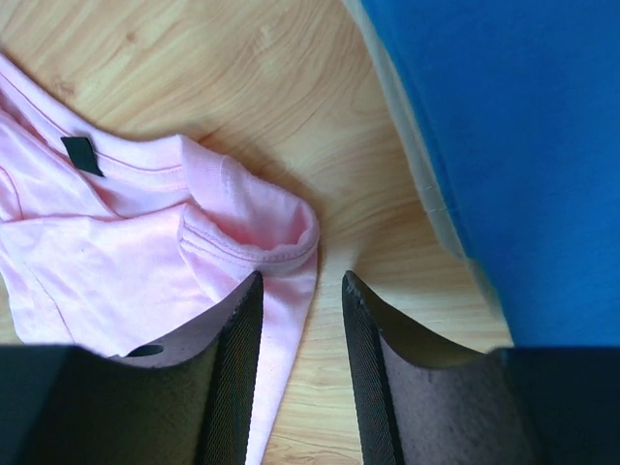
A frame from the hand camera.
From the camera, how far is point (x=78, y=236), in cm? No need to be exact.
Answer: 21
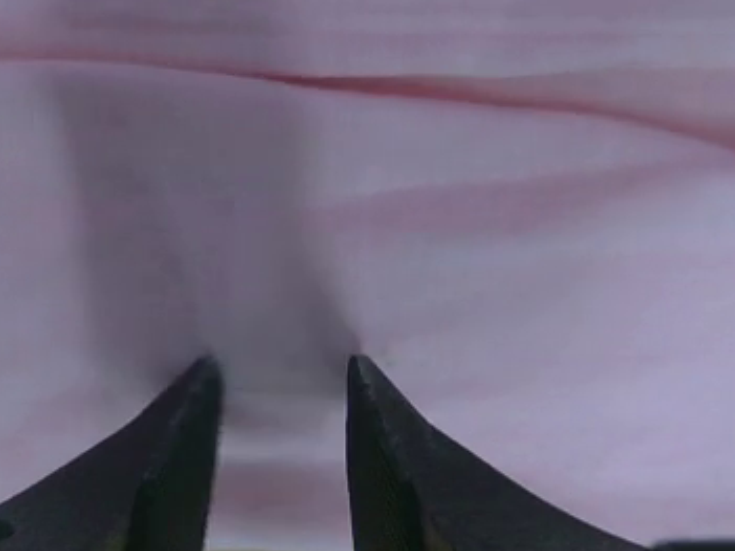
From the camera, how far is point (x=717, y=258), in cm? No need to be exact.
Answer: 16
